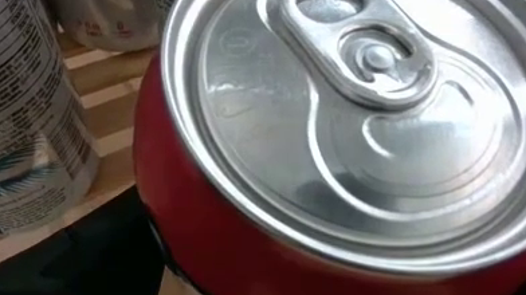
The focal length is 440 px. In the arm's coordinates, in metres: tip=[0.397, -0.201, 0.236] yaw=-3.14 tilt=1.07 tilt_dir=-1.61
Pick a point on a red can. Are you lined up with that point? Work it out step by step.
Red can: at (372, 114)
Where the gripper would land if lowered vertically: (318, 196)
Gap right in the picture ≈ 0.000 m
Gap up in the picture ≈ -0.015 m, ignoring height (the point only appears above the landing spot because of the viewpoint)
Picture right, in the arm's axes = (cos(yaw), sin(yaw)) = (cos(-3.14), sin(-3.14)) = (-1.000, -0.002)
Picture up, in the arm's axes = (-sin(yaw), cos(yaw)) = (0.002, -1.000)
Move = gap right × picture right + gap up × picture up = 0.000 × (-1.000, -0.002) + (-0.015) × (0.002, -1.000) = (0.000, 0.015) m
Target = tip + move = (0.397, -0.201) + (0.000, 0.015) = (0.397, -0.186) m
Length of the move = √(0.000² + 0.015²) = 0.015 m
Lined up (within 0.02 m)? 0.015 < 0.02, so yes
